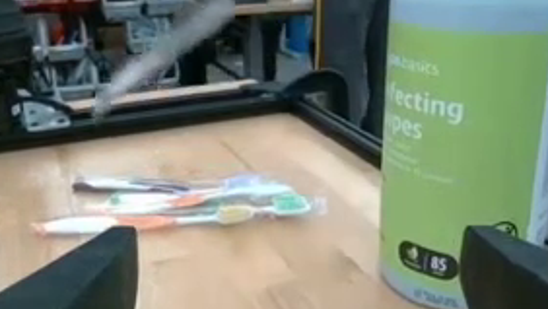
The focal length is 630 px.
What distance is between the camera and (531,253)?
94 millimetres

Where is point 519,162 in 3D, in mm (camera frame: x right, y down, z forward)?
(142, 4, 375)

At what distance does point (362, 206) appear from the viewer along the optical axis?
57.3 cm

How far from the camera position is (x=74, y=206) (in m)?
0.574

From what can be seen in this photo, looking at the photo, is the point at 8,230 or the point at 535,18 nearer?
the point at 535,18

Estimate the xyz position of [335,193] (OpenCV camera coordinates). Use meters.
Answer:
(0.057, 0.036, 0.600)

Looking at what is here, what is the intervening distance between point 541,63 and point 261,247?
0.249 metres

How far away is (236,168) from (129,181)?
0.370 feet

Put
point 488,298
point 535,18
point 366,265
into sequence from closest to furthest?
point 488,298, point 535,18, point 366,265

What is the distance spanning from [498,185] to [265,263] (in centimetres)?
18.3

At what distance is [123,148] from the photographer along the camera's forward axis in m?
0.719

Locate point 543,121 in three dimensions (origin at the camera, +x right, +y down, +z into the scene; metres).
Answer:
(0.154, -0.019, 0.372)

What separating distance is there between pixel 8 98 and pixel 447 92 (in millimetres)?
525

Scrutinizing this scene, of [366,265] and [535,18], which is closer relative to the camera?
[535,18]

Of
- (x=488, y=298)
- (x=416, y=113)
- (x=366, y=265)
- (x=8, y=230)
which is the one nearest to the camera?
(x=488, y=298)

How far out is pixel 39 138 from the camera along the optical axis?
72.2 centimetres

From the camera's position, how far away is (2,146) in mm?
704

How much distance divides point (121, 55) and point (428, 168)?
2112 millimetres

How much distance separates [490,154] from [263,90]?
0.521 m

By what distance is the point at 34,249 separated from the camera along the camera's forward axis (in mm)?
499

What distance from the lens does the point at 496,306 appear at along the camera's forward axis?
0.096 metres

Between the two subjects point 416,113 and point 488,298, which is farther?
point 416,113

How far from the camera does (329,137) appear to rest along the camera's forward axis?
29.55 inches
